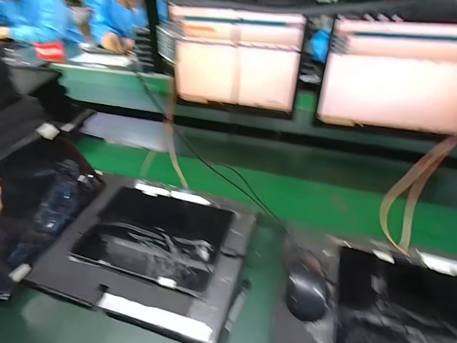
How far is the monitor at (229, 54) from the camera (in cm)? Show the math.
Edge pixels: (174, 61), (300, 61)
Physical size ≈ 34.1 cm
Apparent size = 300 − 174 = 126 px
Focal length ≈ 280 px
Depth = focal length × physical size / apparent size = 280 × 34.1 / 126 = 75.8 cm
